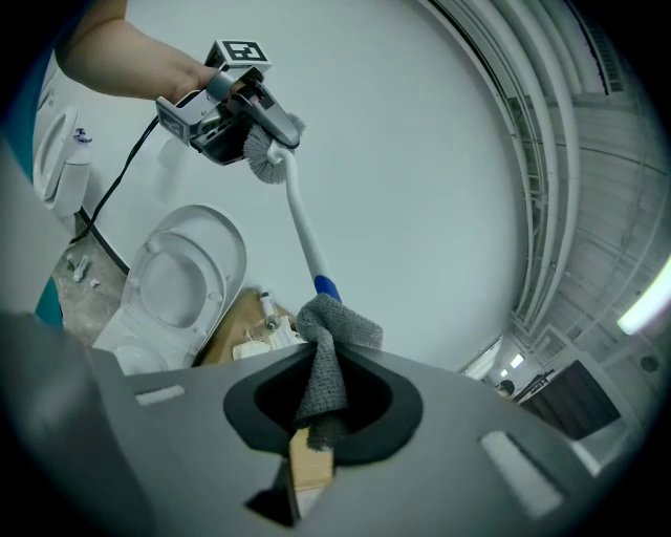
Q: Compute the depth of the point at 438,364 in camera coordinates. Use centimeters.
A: 166.5 cm
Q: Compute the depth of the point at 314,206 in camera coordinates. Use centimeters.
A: 64.5 cm
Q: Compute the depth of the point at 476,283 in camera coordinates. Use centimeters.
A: 110.0 cm
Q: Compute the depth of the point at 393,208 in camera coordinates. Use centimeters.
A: 70.5 cm
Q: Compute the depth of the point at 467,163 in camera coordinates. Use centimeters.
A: 64.1 cm
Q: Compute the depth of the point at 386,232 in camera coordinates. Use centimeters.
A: 75.4 cm
